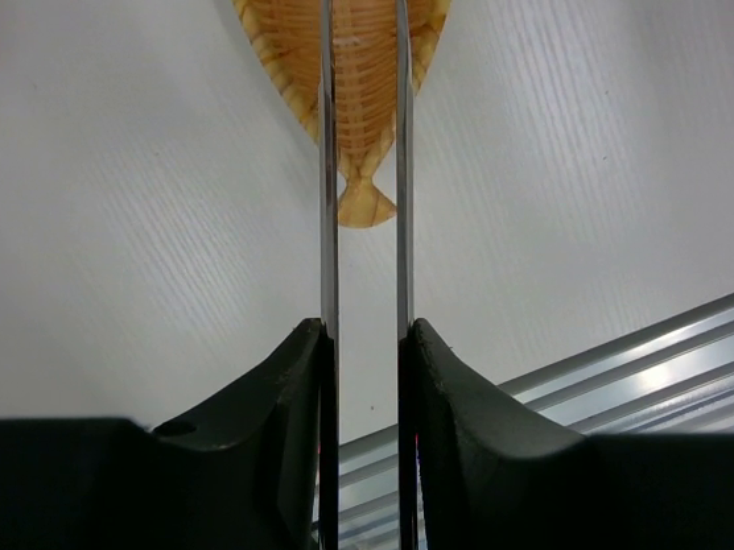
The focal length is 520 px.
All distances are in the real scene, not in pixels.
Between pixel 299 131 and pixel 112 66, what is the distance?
97mm

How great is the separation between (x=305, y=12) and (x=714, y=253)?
0.867ft

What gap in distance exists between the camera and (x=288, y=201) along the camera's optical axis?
28.1 cm

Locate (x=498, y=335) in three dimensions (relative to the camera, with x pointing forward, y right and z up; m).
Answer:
(0.316, 0.080, -0.037)

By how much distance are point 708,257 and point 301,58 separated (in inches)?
10.07

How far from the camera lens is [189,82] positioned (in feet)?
0.839

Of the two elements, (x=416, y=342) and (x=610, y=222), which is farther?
(x=610, y=222)

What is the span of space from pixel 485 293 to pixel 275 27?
0.183 meters

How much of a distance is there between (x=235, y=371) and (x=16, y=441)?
0.977 feet

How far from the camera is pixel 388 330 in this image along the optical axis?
12.33 inches

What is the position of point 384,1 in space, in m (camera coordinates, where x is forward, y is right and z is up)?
(0.233, 0.008, 0.126)

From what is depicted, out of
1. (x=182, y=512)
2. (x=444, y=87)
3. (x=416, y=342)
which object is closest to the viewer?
(x=182, y=512)

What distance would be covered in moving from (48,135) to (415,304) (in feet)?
0.719

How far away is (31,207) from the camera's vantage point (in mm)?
278

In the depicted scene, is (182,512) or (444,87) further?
(444,87)

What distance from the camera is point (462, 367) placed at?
10.6 cm

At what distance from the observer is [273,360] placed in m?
0.109

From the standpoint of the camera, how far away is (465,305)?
12.14 inches

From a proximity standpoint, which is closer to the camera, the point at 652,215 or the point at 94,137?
the point at 94,137

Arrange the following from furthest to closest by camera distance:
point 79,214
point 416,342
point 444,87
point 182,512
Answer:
point 79,214, point 444,87, point 416,342, point 182,512

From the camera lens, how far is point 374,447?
0.345m

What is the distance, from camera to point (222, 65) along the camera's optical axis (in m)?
0.253

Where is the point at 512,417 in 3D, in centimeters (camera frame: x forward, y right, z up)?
(7.9, 2.2, -2.2)
